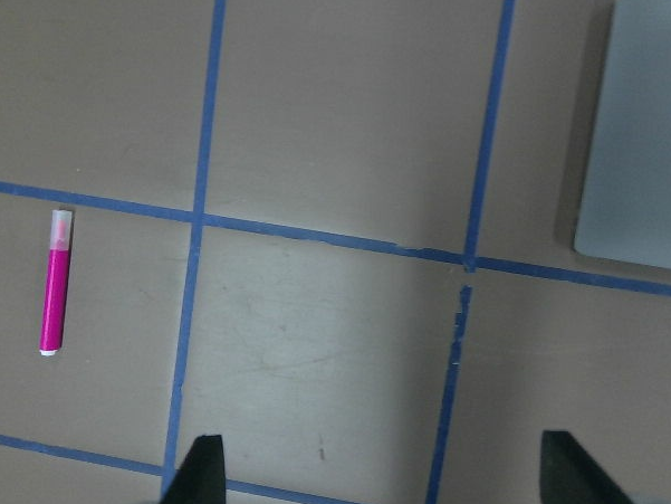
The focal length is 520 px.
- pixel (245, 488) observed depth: 48cm
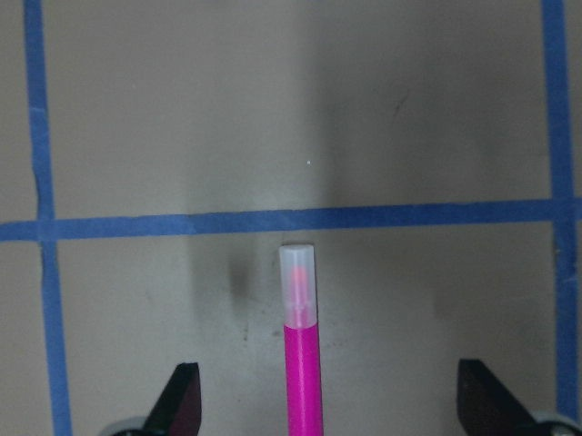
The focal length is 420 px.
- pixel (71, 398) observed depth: 21cm
